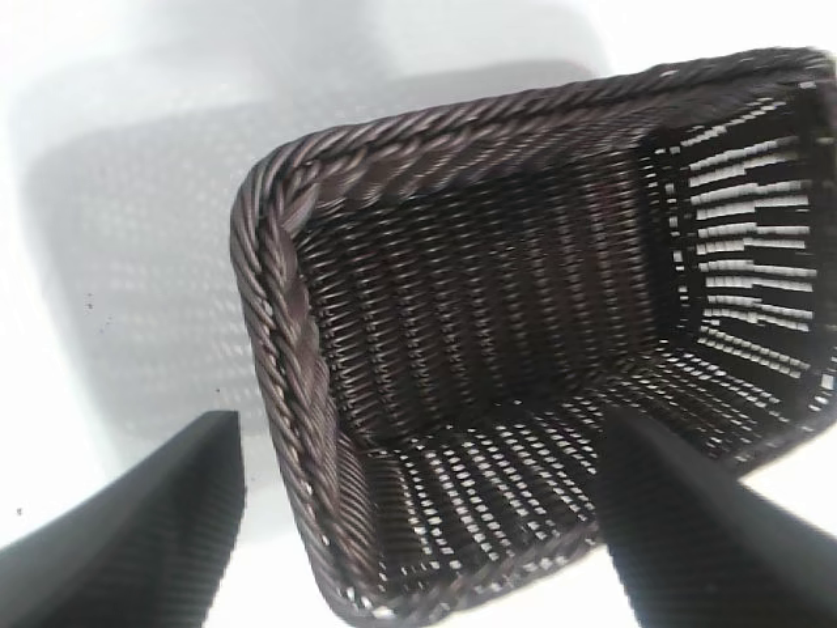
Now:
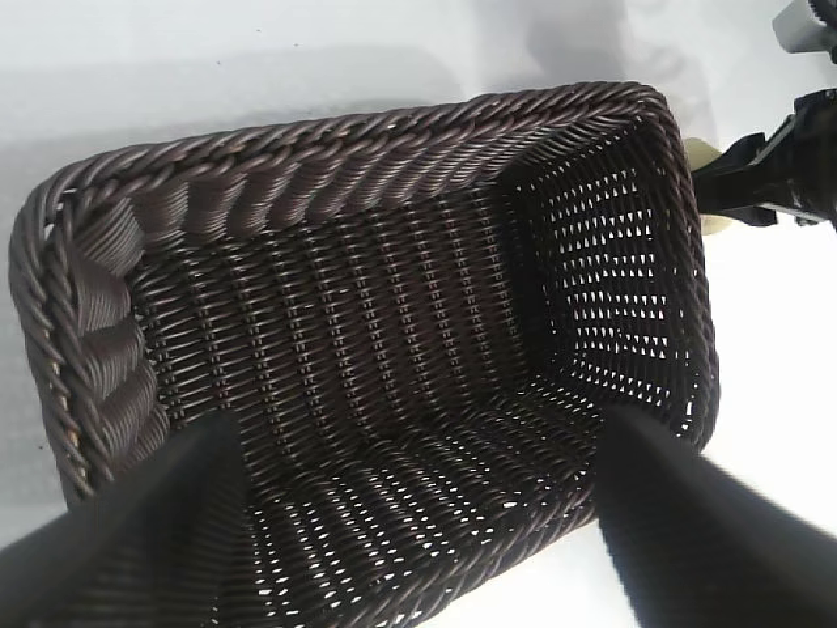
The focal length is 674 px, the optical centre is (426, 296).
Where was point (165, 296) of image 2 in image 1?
[325, 258]
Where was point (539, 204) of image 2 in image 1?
[679, 168]
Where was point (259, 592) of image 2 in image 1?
[415, 530]
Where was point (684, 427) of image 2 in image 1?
[822, 400]
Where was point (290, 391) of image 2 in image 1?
[433, 349]
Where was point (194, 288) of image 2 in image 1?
[350, 251]
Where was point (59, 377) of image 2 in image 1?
[269, 337]
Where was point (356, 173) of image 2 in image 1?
[518, 146]
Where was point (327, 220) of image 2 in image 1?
[469, 186]
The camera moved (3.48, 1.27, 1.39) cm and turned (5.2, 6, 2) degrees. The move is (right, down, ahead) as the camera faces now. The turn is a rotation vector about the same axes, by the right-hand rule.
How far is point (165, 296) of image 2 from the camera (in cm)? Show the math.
Match in image 1: (325, 258)
Lens distortion: small
With the camera's turn undone = (325, 258) rotated by (-5.2, -6, -2) degrees = (251, 324)
Disparity in x = 251 - 165 = 86 px
Pixels from centre = 251 - 426 = -175 px
Depth = (focal length * move right - pixels from centre * move ahead) / disparity = (674 * 3.48 - (-175) * 1.39) / 86 = (2345.52 - (-243.25)) / 86 = 2588.77 / 86 = 30.1 cm
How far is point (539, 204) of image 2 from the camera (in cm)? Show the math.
Match in image 1: (679, 168)
Lens distortion: small
With the camera's turn undone = (679, 168) rotated by (-5.2, -6, -2) degrees = (595, 226)
Disparity in x = 595 - 539 = 56 px
Pixels from centre = 595 - 426 = 169 px
Depth = (focal length * move right - pixels from centre * move ahead) / disparity = (674 * 3.48 - 169 * 1.39) / 56 = (2345.52 - 234.91) / 56 = 2110.61 / 56 = 37.7 cm
